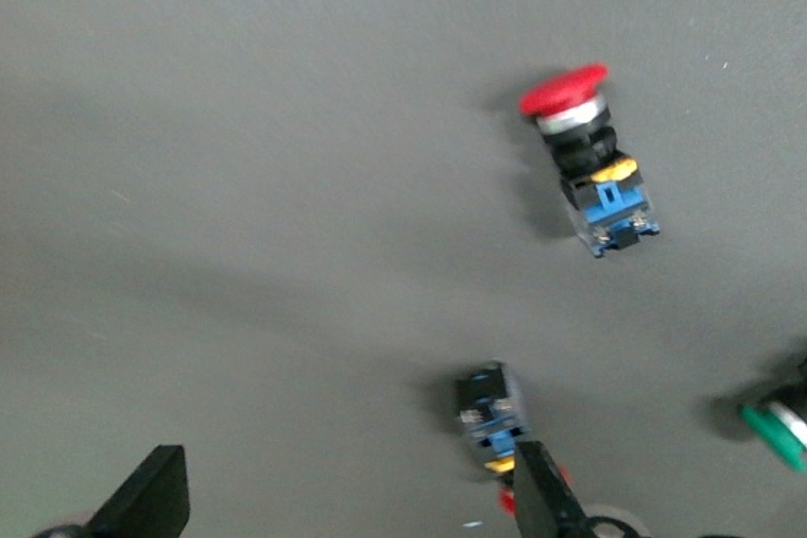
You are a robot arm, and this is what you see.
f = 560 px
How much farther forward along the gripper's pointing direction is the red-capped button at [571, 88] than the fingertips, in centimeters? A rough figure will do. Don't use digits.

Seven centimetres.

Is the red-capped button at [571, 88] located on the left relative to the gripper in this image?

No.

